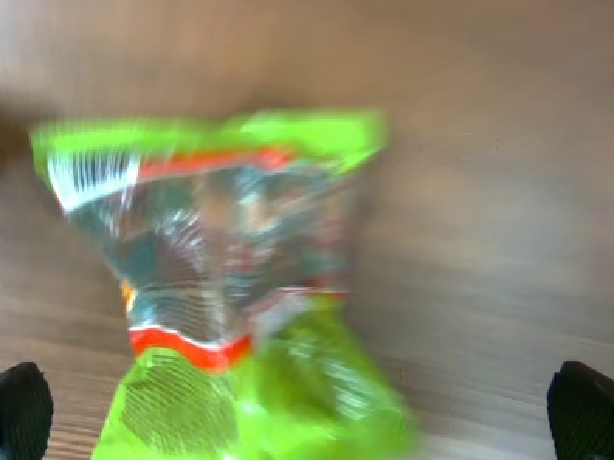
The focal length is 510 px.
How far should I advance the hand so its fingertips are level with the packet? Answer in a sentence.
Answer: In the pointing direction, the distance still to close between the jaws and the packet is 0.064 m.
which way to nudge the arm for the packet, left or right
Answer in a sentence.
Answer: To grasp the packet, the jaws have to slide left.
